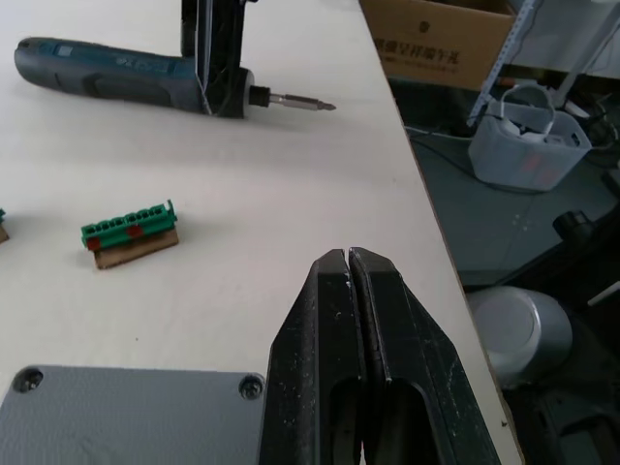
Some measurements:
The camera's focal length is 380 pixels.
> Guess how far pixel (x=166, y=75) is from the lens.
I'd say 0.269 m.
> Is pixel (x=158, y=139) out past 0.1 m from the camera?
yep
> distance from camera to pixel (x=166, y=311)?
0.194 m or so.
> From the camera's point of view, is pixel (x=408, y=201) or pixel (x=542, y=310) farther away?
Pixel (x=542, y=310) is more distant.
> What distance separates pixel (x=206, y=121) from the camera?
0.292 m from the camera.
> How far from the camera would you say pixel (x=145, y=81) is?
0.271 m or so.
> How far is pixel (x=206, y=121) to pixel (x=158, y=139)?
Roughly 0.040 m.
